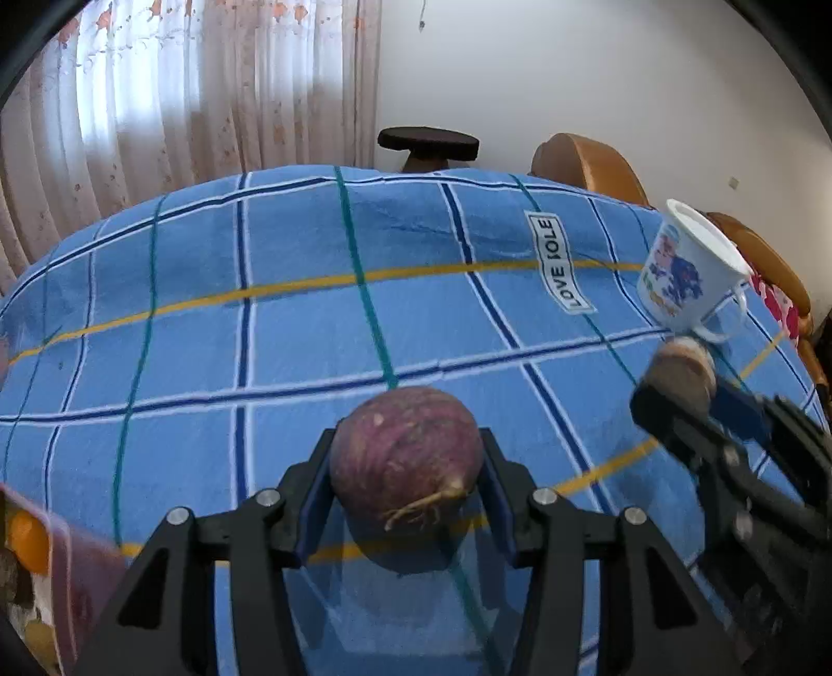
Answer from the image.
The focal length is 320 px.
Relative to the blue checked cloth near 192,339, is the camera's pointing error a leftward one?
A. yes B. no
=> B
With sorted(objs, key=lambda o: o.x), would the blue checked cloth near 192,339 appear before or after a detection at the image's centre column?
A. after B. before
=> B
